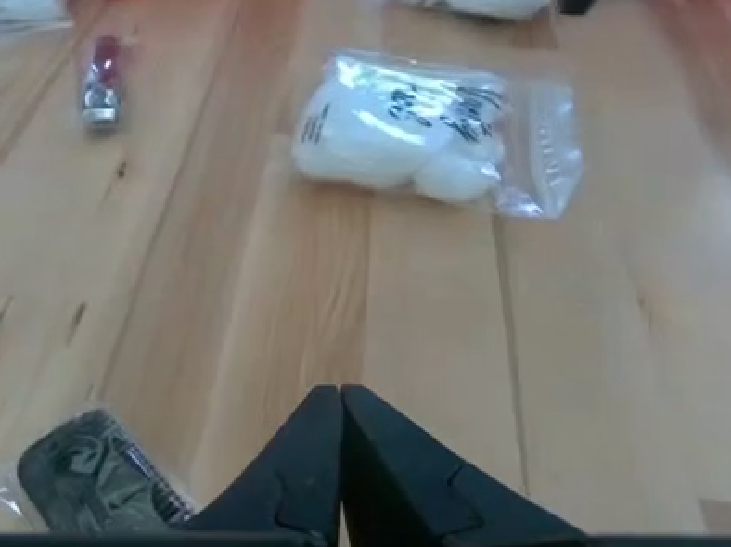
Pointing the fingers straight at the dark sachet at (89, 477) calls for a shift of 6 cm to the left and 4 cm down.
The up/down move of the end effector in its own frame that lines it up with the white lumpy packet at (425, 125) is 4 cm up.
Only counting the approach direction, the white lumpy packet at (425, 125) is forward of the fingertip plane by 14 cm.
Ignoring sideways offset, the dark sachet at (89, 477) is ahead of the fingertips along the approach axis by 4 cm.
